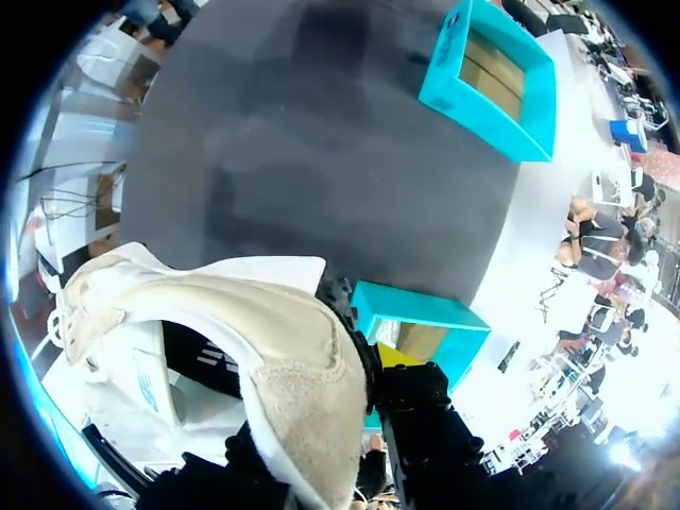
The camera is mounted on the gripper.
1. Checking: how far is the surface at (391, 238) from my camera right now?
45.7 cm.
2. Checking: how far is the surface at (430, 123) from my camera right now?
38.7 cm.
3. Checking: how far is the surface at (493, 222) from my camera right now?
48.8 cm.
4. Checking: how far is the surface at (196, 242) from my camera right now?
38.9 cm.
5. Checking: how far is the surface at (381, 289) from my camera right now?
46.9 cm.
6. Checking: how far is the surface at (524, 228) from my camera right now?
51.3 cm.
